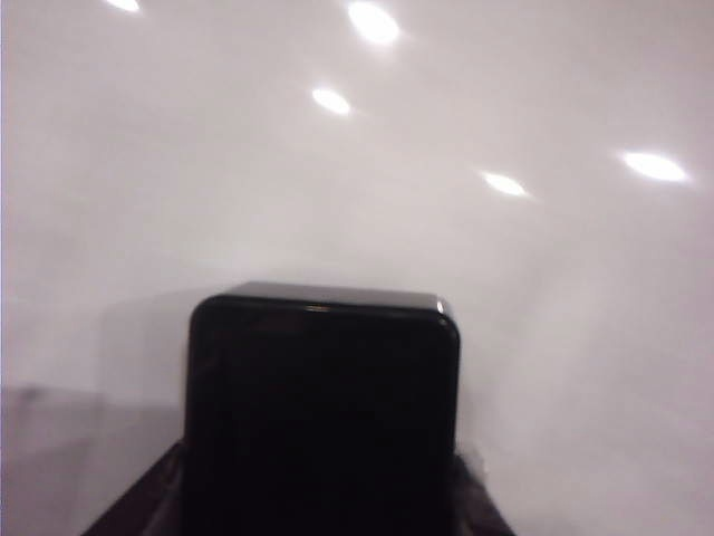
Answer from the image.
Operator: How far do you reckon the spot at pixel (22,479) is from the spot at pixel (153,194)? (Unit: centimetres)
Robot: I get 7.4 centimetres.
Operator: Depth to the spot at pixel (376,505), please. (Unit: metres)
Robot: It's about 0.098 metres away.
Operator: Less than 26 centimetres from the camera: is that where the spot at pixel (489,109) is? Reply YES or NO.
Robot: YES
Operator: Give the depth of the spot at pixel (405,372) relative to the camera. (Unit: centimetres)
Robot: I'd say 9.8 centimetres.
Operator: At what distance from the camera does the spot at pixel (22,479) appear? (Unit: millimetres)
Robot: Around 120 millimetres.
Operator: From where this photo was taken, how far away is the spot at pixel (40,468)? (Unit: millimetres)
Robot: Depth: 120 millimetres.
